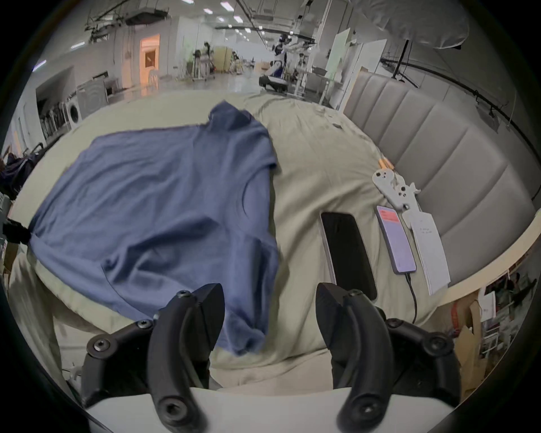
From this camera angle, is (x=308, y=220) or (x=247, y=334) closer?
(x=247, y=334)

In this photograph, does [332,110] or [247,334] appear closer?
[247,334]

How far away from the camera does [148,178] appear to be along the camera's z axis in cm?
24.2

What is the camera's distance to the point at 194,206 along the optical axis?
0.752 feet

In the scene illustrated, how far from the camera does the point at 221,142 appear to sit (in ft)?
1.140

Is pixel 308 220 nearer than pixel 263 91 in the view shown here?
Yes

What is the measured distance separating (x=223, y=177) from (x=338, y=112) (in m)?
0.955

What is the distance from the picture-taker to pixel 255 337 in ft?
0.432

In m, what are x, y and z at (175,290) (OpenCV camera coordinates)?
(-0.114, 0.087, 0.155)

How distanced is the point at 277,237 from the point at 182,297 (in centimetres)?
16.6

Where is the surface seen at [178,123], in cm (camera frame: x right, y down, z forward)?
(-28.7, -29.1, 39.1)

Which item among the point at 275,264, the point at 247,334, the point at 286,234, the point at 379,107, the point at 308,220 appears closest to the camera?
the point at 247,334

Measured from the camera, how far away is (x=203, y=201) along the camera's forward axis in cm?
23.8

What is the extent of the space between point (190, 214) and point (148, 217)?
0.070 metres

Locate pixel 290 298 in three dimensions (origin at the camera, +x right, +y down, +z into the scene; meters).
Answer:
(0.025, 0.100, 0.179)

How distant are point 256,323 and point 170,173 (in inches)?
11.33

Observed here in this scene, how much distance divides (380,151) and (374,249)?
54.3 cm

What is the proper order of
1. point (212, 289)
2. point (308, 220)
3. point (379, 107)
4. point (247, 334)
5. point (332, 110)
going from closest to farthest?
point (212, 289)
point (247, 334)
point (308, 220)
point (379, 107)
point (332, 110)

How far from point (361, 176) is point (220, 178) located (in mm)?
355

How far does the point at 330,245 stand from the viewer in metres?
0.228

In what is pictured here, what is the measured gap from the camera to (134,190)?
0.220m

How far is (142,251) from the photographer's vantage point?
0.167m

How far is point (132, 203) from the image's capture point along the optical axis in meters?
0.205
